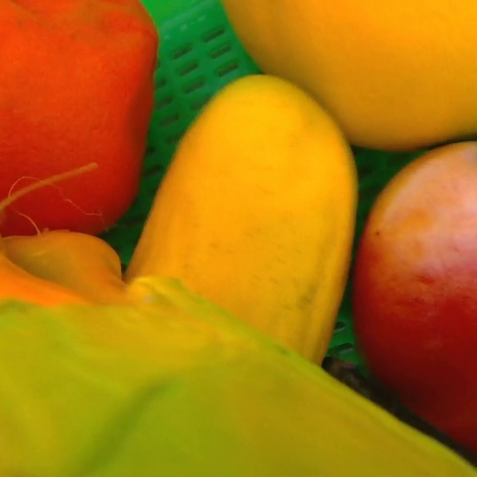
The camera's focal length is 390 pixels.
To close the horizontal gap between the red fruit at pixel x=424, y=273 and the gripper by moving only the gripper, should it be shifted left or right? Right
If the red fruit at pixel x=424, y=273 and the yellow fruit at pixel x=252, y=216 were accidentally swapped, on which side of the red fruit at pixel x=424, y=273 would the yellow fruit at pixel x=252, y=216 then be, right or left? Right
